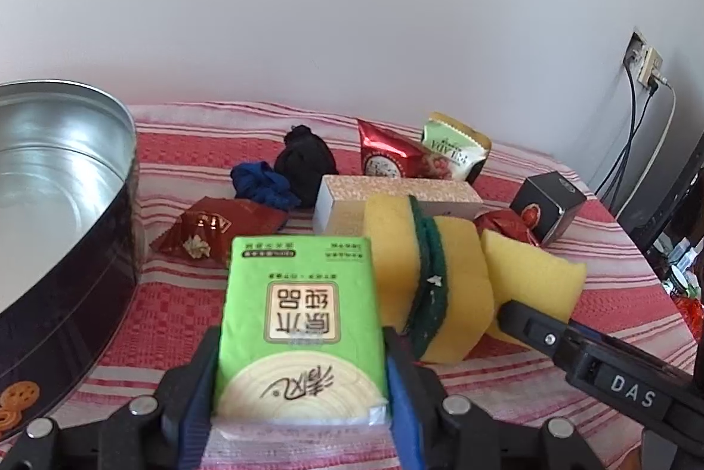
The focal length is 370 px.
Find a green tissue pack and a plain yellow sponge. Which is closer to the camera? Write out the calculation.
Green tissue pack: at (302, 356), depth ≈ 9.9 cm
Plain yellow sponge: at (471, 308), depth ≈ 15.4 cm
Comparison: 9.9 < 15.4
Closer: green tissue pack
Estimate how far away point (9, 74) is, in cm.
26.0
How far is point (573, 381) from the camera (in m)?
0.11
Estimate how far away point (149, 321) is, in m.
0.17
